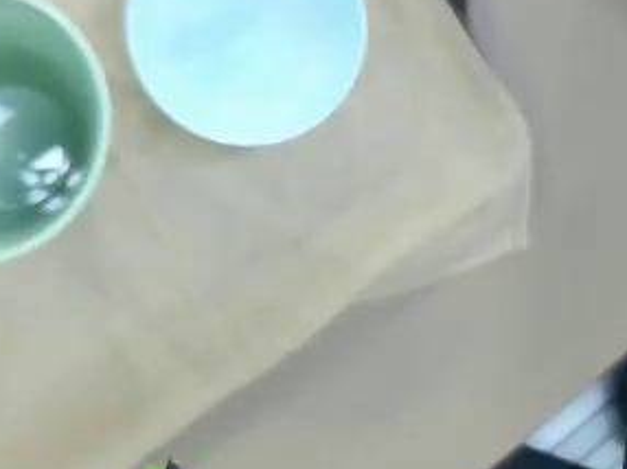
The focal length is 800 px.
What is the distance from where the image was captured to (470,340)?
469 millimetres

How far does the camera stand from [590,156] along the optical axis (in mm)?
487

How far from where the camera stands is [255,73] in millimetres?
362

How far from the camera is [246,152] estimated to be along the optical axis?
413 mm

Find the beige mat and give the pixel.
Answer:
(88,312)

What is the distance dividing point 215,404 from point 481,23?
10.57 inches

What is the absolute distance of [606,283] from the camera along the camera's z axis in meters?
0.496

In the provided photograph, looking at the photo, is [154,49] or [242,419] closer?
[154,49]

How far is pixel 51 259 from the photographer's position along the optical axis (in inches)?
15.28

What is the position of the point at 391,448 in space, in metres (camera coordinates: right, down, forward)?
(0.045, 0.126, 0.458)

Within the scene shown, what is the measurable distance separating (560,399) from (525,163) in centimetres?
15.6

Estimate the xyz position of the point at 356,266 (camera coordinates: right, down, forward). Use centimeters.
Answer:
(2.2, 1.7, 41.8)

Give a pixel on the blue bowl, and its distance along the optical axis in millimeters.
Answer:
[248, 23], 361 millimeters

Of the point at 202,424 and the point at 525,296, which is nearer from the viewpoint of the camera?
the point at 202,424

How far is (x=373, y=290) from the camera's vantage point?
447 mm

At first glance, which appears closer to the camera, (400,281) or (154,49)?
(154,49)

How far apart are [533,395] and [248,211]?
21.9cm

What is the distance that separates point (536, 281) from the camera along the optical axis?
1.575 feet

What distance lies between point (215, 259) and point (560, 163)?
0.731ft
